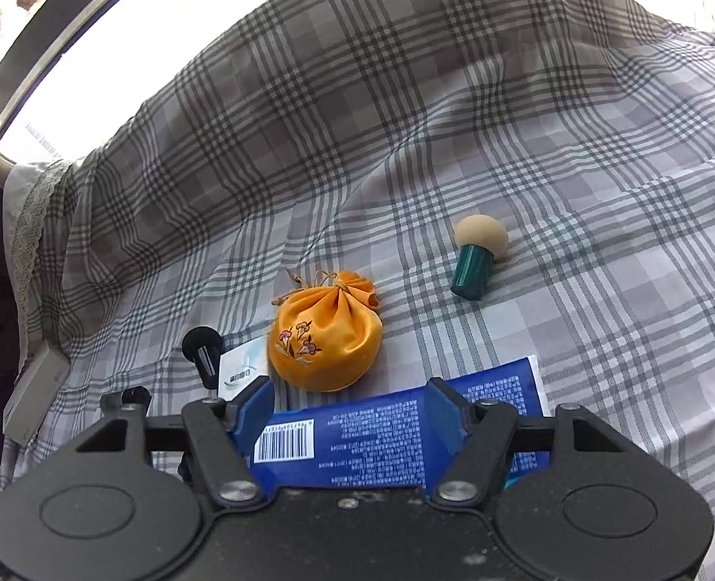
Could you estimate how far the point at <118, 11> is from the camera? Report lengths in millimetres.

Maybe 385 millimetres.

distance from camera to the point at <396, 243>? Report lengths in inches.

Somewhere near 12.3 inches.

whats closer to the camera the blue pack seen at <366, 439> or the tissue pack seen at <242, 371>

the blue pack

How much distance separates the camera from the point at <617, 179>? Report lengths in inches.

It's about 9.8 inches away.

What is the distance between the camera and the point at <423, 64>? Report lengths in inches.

It's 12.5 inches away.

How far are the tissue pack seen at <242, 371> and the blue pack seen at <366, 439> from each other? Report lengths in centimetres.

Somewhere around 13.4 centimetres.

